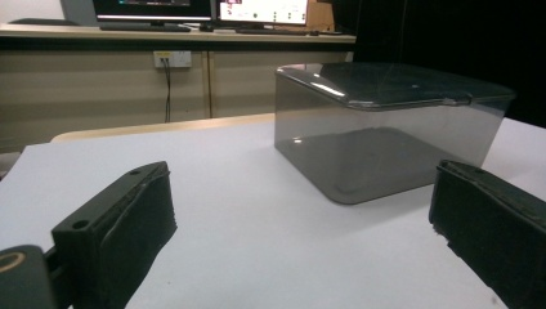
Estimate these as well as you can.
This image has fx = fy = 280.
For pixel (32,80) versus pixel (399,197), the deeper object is pixel (32,80).
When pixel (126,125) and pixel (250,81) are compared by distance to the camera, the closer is pixel (126,125).
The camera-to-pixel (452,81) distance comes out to 12.3 inches.
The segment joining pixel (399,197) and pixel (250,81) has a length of 55.9 inches.
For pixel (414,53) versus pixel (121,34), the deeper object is pixel (414,53).
